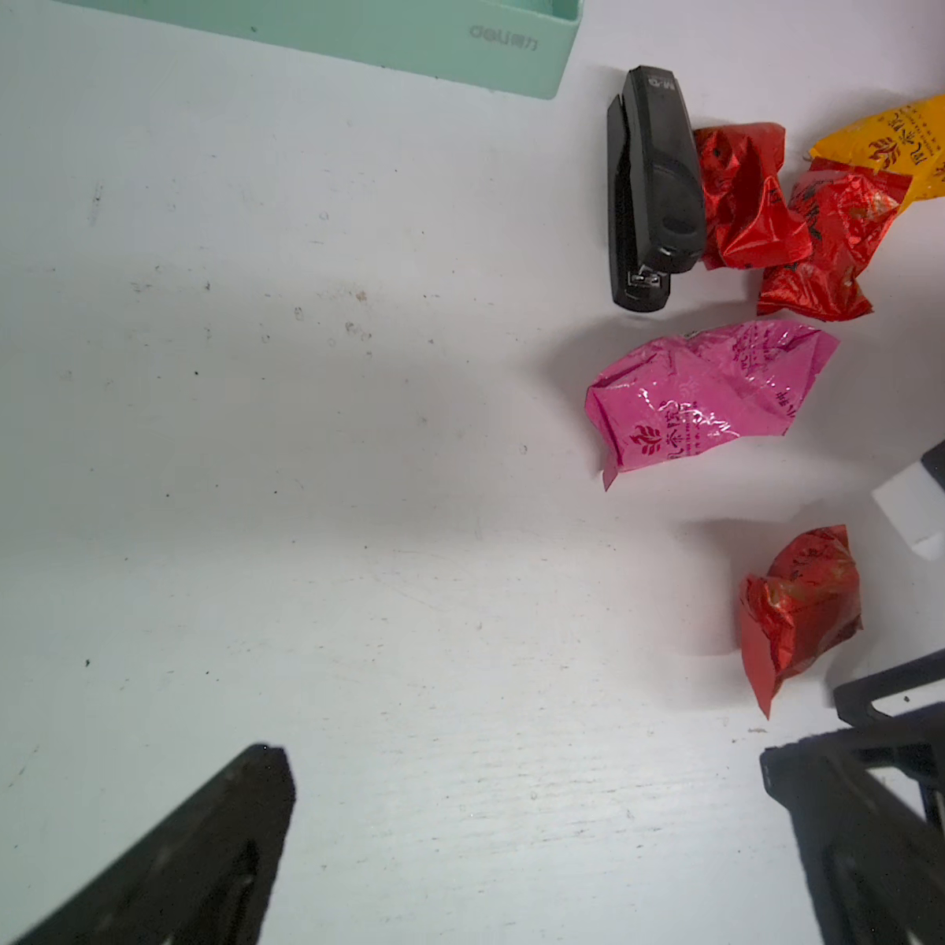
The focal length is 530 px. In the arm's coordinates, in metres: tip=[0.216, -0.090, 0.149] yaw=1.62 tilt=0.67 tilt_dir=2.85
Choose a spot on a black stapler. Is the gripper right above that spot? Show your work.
Black stapler: at (650, 135)
Spot straight below the gripper: (465, 642)
Offset right in the image: about 0.075 m
Offset up in the image: about 0.212 m
Image right, in the arm's axes = (cos(yaw), sin(yaw)) = (cos(1.62), sin(1.62)) = (-0.049, 0.999)
Image up, in the arm's axes = (-sin(yaw), cos(yaw)) = (-0.999, -0.049)
Move = offset right * image right + offset up * image up = 0.075 * (-0.049, 0.999) + 0.212 * (-0.999, -0.049) = (-0.215, 0.065) m
Goal = tip + move = (0.216, -0.090) + (-0.215, 0.065) = (0.001, -0.025) m
Distance to move = sqrt((-0.215)^2 + 0.065^2) = 0.225 m
Lined up (within 0.02 m)? 0.225 >= 0.02, so no
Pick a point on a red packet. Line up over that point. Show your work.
Red packet: at (802, 605)
Spot straight below the gripper: (465, 642)
Offset right in the image: about 0.138 m
Offset up in the image: about 0.014 m
Image right, in the arm's axes = (cos(yaw), sin(yaw)) = (cos(1.62), sin(1.62)) = (-0.049, 0.999)
Image up, in the arm's axes = (-sin(yaw), cos(yaw)) = (-0.999, -0.049)
Move = offset right * image right + offset up * image up = 0.138 * (-0.049, 0.999) + 0.014 * (-0.999, -0.049) = (-0.021, 0.137) m
Goal = tip + move = (0.216, -0.090) + (-0.021, 0.137) = (0.195, 0.047) m
Distance to move = sqrt((-0.021)^2 + 0.137^2) = 0.139 m
Lined up already (within 0.02 m)? 0.139 >= 0.02, so no
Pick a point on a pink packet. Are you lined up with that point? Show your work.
Pink packet: at (718, 385)
Spot straight below the gripper: (465, 642)
Offset right in the image: about 0.100 m
Offset up in the image: about 0.101 m
Image right, in the arm's axes = (cos(yaw), sin(yaw)) = (cos(1.62), sin(1.62)) = (-0.049, 0.999)
Image up, in the arm's axes = (-sin(yaw), cos(yaw)) = (-0.999, -0.049)
Move = offset right * image right + offset up * image up = 0.100 * (-0.049, 0.999) + 0.101 * (-0.999, -0.049) = (-0.106, 0.095) m
Goal = tip + move = (0.216, -0.090) + (-0.106, 0.095) = (0.110, 0.005) m
Distance to move = sqrt((-0.106)^2 + 0.095^2) = 0.142 m
Lined up (within 0.02 m)? 0.142 >= 0.02, so no
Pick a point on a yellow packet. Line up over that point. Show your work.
Yellow packet: at (943, 142)
Spot straight below the gripper: (465, 642)
Offset right in the image: about 0.238 m
Offset up in the image: about 0.232 m
Image right, in the arm's axes = (cos(yaw), sin(yaw)) = (cos(1.62), sin(1.62)) = (-0.049, 0.999)
Image up, in the arm's axes = (-sin(yaw), cos(yaw)) = (-0.999, -0.049)
Move = offset right * image right + offset up * image up = 0.238 * (-0.049, 0.999) + 0.232 * (-0.999, -0.049) = (-0.243, 0.226) m
Goal = tip + move = (0.216, -0.090) + (-0.243, 0.226) = (-0.027, 0.136) m
Distance to move = sqrt((-0.243)^2 + 0.226^2) = 0.332 m
Lined up already (within 0.02 m)? 0.332 >= 0.02, so no
